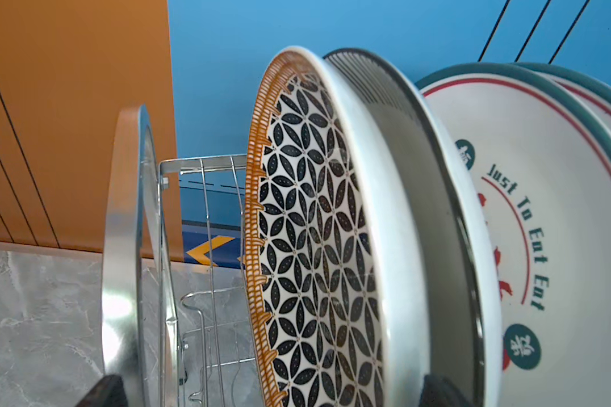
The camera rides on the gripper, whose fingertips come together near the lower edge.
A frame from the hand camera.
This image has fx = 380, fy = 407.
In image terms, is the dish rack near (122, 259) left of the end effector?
yes
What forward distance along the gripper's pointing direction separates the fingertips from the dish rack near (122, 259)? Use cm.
4.6 centimetres
